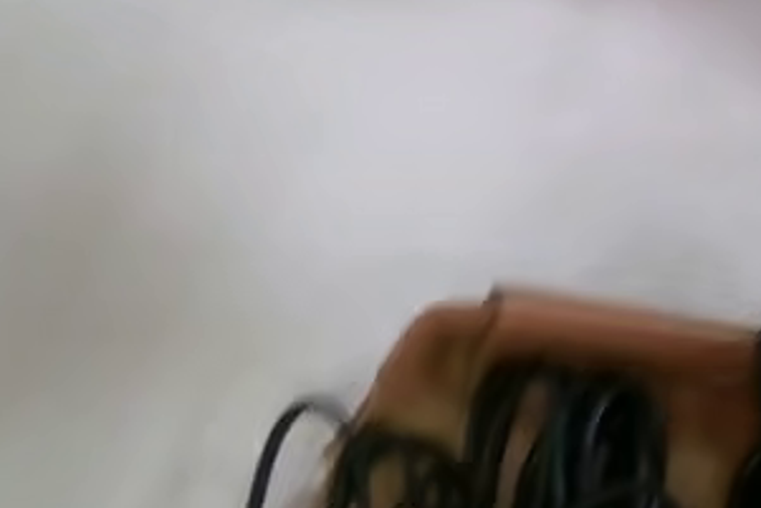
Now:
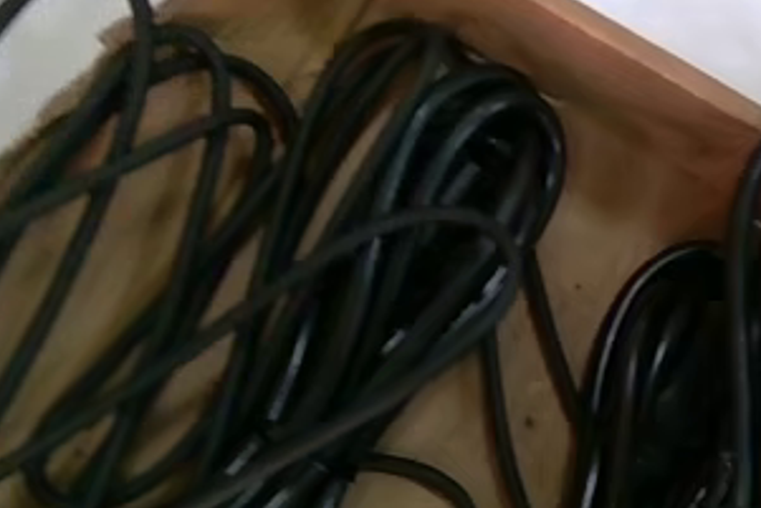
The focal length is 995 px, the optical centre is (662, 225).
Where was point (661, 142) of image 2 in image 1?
[719, 381]
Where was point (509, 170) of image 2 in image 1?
[631, 442]
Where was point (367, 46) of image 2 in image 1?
[485, 391]
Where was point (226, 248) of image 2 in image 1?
out of view
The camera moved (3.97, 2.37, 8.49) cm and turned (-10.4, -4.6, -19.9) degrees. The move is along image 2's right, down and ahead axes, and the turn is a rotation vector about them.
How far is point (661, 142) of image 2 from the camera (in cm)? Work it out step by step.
Match in image 1: (719, 381)
Lens distortion: small
Without the rotation = (719, 381) rotated by (10.4, 4.6, 19.9) degrees = (772, 227)
Disparity in x = 772 - 661 = 111 px
Pixels from centre = 772 - 662 = 110 px
Depth = (focal length * move right - pixels from centre * move ahead) / disparity = (995 * 3.97 - 110 * 8.49) / 111 = (3950.15 - 933.9) / 111 = 3016.25 / 111 = 27.2 cm
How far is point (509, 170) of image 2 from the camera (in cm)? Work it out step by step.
Match in image 1: (631, 442)
Lens distortion: small
Without the rotation = (631, 442) rotated by (10.4, 4.6, 19.9) degrees = (670, 252)
Disparity in x = 670 - 509 = 161 px
Pixels from centre = 670 - 662 = 8 px
Depth = (focal length * move right - pixels from centre * move ahead) / disparity = (995 * 3.97 - 8 * 8.49) / 161 = (3950.15 - 67.92) / 161 = 3882.23 / 161 = 24.1 cm
